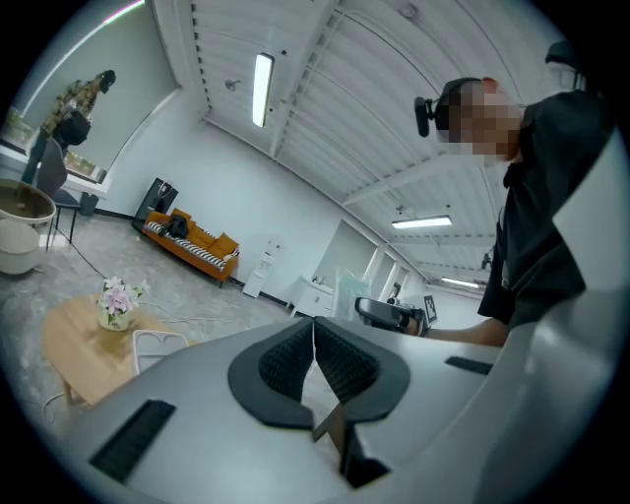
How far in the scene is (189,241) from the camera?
2.21 meters

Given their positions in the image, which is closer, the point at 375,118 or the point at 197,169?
the point at 375,118

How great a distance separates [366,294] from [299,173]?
3.43 metres

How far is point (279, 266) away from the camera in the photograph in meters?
3.21

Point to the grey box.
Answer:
(157, 344)

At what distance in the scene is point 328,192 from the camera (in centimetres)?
341.2

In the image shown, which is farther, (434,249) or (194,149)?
(434,249)

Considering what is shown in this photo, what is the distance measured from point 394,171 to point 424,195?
2.241 feet

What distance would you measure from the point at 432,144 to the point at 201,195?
4006 millimetres

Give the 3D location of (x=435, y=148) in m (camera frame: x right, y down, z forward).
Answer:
(1.502, -1.218, 1.319)

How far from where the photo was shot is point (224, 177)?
8.973 ft

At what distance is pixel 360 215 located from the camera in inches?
147.38

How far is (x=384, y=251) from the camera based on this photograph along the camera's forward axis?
14.169 feet

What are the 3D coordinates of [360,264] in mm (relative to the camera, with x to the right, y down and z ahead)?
(1333, 505, 4089)

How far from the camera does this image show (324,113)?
1.67m

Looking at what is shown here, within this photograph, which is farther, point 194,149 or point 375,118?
point 194,149

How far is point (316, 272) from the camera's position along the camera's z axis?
3572 millimetres

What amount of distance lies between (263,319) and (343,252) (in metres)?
2.53
